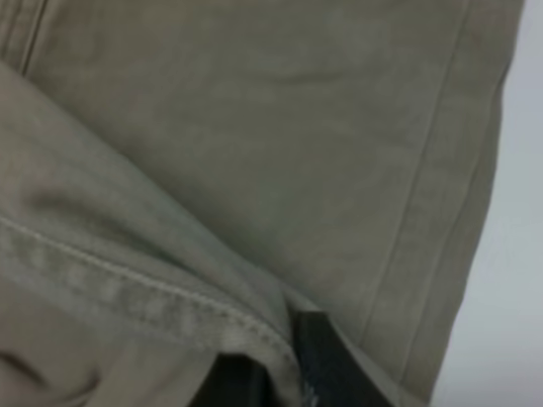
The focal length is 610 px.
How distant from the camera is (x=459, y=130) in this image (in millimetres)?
274

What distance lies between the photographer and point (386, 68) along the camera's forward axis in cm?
27.0

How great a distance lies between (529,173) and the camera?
281 mm

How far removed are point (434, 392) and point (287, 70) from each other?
15.9cm

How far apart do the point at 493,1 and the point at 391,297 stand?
0.447ft

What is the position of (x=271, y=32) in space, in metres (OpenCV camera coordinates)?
(0.000, -0.073, 0.263)

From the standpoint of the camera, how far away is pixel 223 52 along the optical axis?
26.0 cm

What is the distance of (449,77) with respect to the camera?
273 mm

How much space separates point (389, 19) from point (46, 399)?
0.213 meters

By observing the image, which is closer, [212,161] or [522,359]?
[212,161]

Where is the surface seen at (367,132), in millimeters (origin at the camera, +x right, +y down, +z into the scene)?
(42, -31, 270)

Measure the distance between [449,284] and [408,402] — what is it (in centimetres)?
5.5

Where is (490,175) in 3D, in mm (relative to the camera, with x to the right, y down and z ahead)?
(98, -13, 278)

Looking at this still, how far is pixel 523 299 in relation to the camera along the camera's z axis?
0.943 feet

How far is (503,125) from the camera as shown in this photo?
277mm

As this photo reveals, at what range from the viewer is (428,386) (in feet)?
0.919

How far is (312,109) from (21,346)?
0.154m

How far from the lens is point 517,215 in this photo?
0.927ft

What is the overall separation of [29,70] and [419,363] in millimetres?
208
